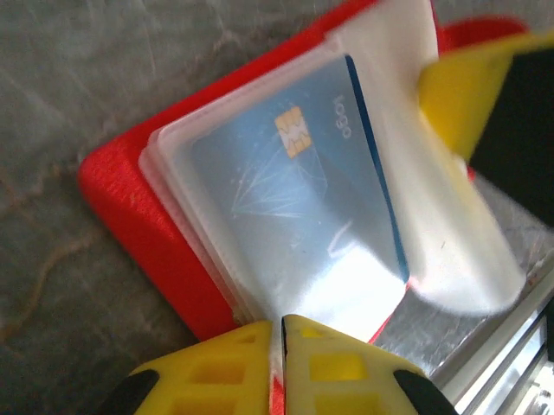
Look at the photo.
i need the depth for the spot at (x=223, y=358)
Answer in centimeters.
7.1 centimeters
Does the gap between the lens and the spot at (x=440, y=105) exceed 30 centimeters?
No
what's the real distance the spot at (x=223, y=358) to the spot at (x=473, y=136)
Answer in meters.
0.101 meters
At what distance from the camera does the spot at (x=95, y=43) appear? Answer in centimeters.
7.0 centimeters
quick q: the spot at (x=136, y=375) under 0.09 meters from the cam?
Yes
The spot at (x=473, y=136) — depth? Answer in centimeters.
11.0 centimeters
